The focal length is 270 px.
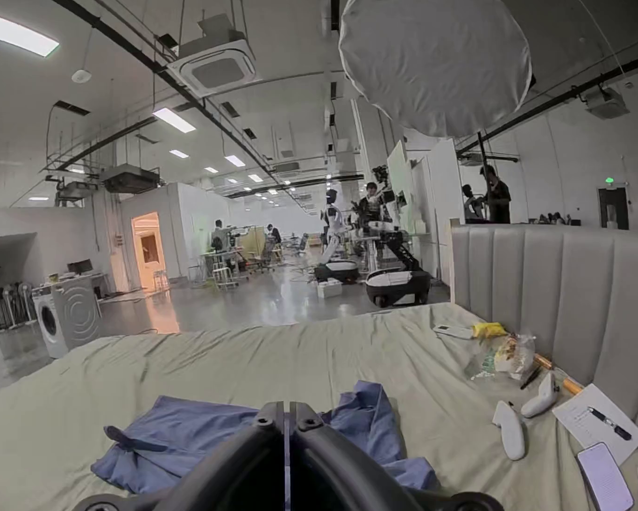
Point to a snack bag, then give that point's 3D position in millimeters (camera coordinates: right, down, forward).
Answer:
[511, 355], at (477, 219, 508)

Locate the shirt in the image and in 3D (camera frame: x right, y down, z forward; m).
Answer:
[178, 439], at (-0.286, 0.376, 0.403)

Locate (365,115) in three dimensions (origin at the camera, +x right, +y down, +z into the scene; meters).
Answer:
(1.157, -3.362, 5.823)

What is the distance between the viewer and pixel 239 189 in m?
7.514

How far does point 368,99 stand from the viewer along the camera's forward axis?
3.857 ft

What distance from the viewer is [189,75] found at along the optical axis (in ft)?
8.984

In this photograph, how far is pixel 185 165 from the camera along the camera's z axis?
23.358ft

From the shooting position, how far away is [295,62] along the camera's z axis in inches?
205.72

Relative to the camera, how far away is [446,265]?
3.171 m

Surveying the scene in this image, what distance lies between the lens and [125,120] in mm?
5144

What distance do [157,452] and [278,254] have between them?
6.662m

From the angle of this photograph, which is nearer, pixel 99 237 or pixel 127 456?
pixel 127 456

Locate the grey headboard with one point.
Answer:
(590, 291)

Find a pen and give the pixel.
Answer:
[622, 432]

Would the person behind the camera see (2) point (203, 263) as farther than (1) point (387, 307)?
Yes

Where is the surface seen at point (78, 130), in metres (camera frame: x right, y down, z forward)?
(-6.280, -3.765, 4.676)

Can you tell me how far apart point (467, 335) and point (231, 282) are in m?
5.152

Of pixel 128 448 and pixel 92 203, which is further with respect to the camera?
pixel 92 203

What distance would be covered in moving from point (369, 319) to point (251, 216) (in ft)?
22.188

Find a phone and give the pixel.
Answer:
(604, 481)

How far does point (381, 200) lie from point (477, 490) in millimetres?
2754

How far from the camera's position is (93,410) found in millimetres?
453
